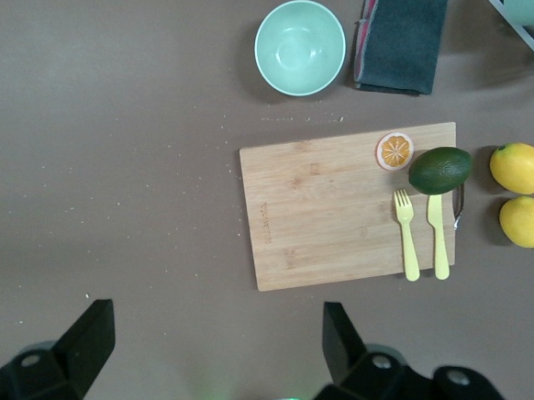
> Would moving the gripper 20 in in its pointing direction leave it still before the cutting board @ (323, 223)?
no
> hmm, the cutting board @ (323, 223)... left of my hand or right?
right
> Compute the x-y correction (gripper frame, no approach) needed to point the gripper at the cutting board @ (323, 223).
right 5.4 in, down 2.1 in
